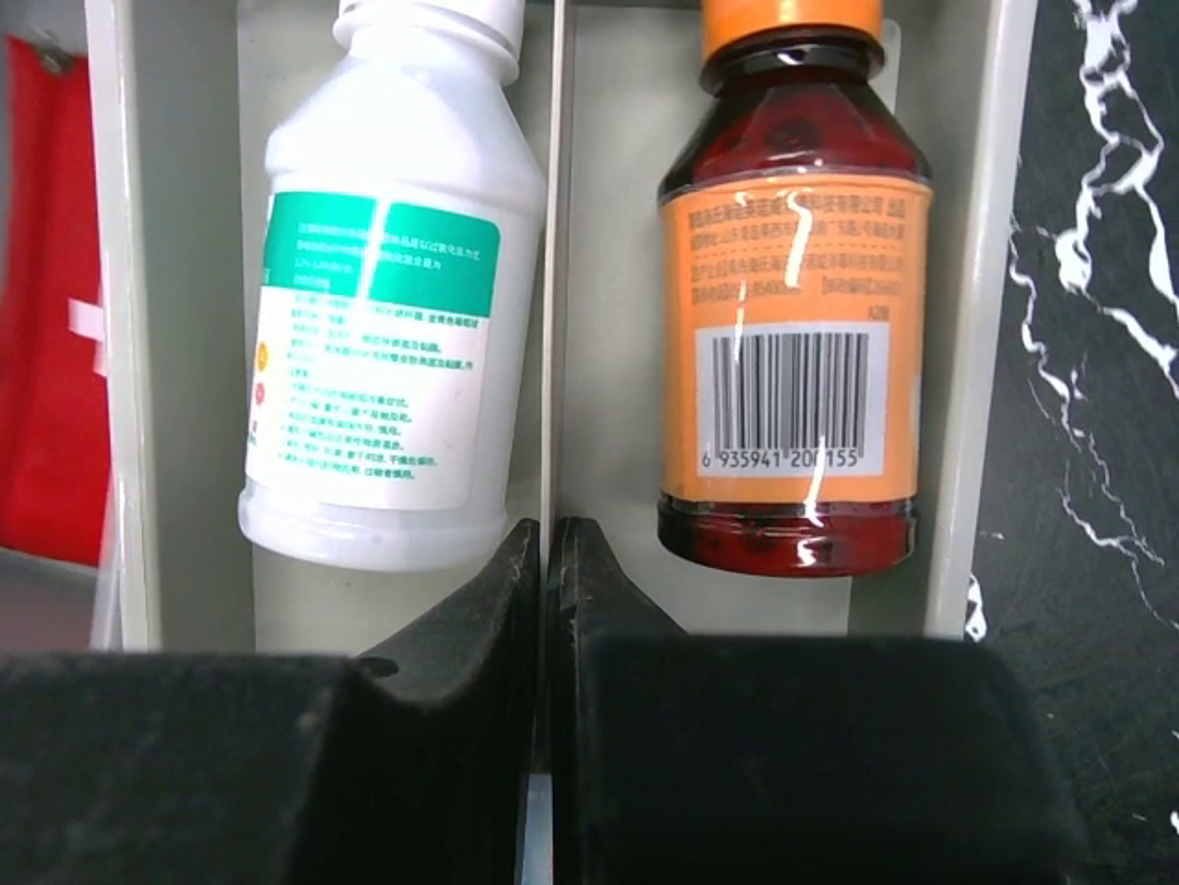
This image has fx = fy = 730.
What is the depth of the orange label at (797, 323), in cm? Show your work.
Physical size ≈ 5.6 cm
Opposite edges: (797, 174), (797, 502)
Size in pixels = 502 - 174 = 328 px
Distance from the camera = focal length * physical size / size in pixels = 730 * 5.6 / 328 = 12.5 cm
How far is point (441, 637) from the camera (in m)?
0.084
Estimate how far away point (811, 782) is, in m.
0.030
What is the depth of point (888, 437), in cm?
13.0
